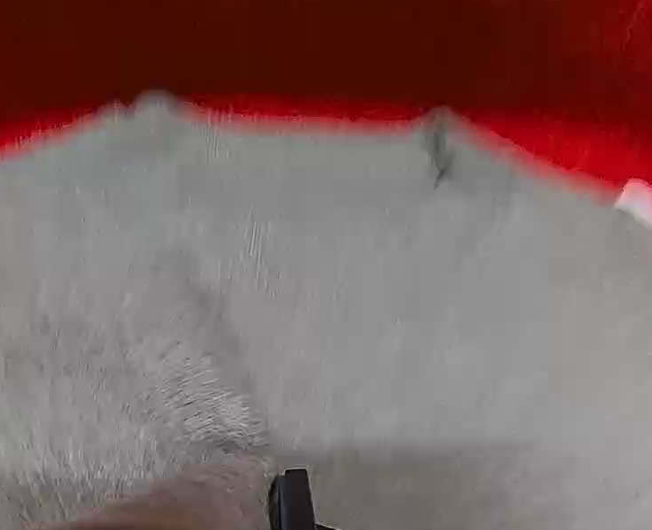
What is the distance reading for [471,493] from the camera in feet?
0.541

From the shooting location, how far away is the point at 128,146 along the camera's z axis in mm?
201

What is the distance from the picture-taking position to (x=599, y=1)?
0.200 metres

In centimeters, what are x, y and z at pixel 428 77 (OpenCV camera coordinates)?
(4.7, -8.5, 23.6)

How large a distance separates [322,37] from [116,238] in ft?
0.364

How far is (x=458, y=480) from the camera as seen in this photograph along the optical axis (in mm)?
166

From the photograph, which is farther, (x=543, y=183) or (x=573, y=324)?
(x=543, y=183)

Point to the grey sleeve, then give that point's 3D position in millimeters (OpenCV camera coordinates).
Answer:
(50,477), at (-71, 54, 121)

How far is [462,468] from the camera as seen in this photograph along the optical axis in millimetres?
170

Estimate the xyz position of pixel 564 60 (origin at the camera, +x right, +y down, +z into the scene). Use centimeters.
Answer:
(11.3, -9.9, 23.1)

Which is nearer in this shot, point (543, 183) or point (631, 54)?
point (631, 54)

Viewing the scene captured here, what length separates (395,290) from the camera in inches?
8.02

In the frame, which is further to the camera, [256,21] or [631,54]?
[631,54]

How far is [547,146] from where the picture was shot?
0.294m

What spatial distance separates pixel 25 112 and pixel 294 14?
0.116 meters

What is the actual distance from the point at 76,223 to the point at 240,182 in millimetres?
65

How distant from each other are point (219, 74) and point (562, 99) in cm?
17.0

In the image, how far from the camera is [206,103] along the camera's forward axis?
0.746ft
